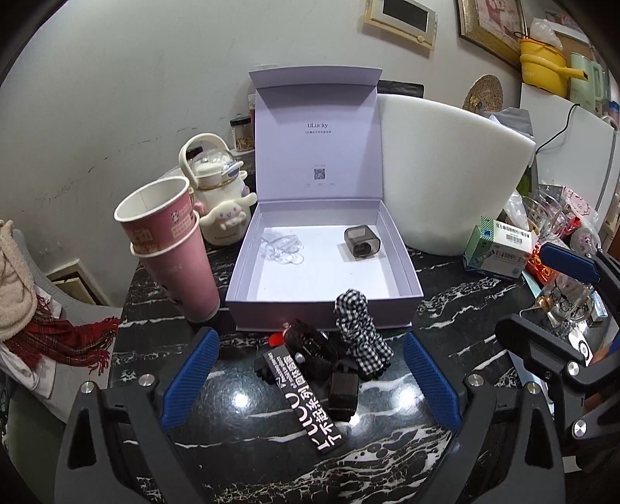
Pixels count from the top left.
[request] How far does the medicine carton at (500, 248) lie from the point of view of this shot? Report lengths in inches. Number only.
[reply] 11.4
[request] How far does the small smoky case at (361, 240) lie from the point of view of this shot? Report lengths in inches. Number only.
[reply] 13.8
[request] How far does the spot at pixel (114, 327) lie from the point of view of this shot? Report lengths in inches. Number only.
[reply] 22.4
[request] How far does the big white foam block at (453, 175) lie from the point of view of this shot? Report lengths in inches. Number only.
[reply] 11.3
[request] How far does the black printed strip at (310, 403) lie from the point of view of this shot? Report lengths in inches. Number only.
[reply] 7.6
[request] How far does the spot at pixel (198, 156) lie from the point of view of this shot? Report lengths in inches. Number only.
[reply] 12.9
